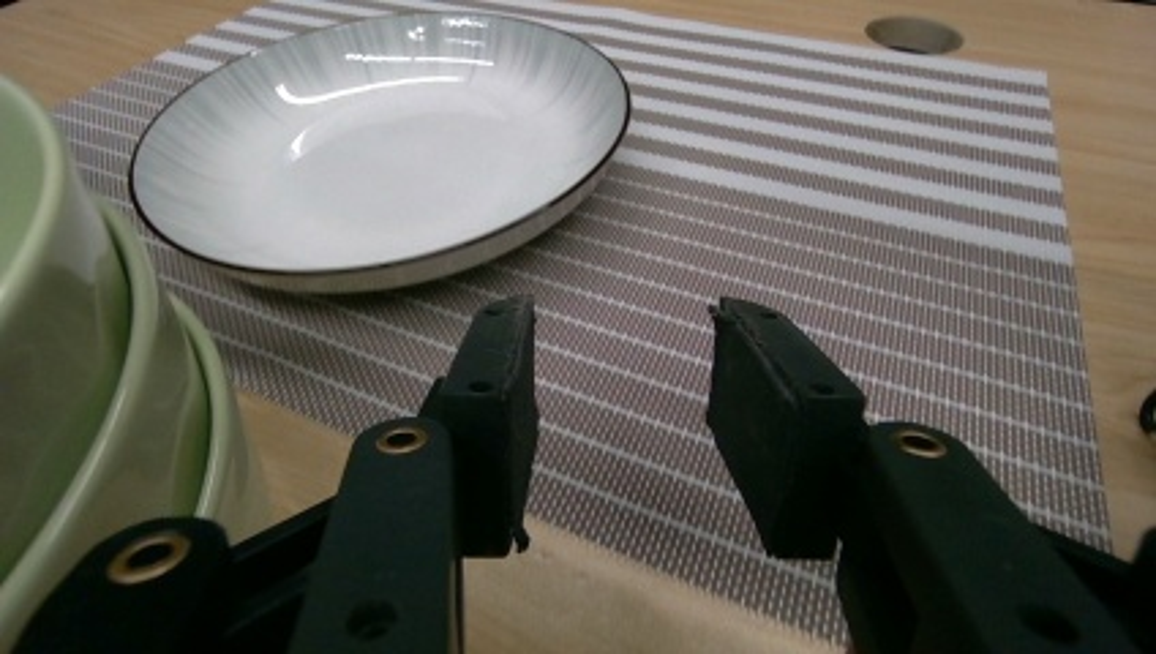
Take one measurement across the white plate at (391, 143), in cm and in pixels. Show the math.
True span ≈ 17.0 cm
Edges: (137, 202), (629, 103)
Span in the image = √((629 − 137)² + (202 − 103)²) = 502 px
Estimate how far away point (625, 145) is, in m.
0.257
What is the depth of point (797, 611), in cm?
13.2
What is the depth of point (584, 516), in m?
0.148
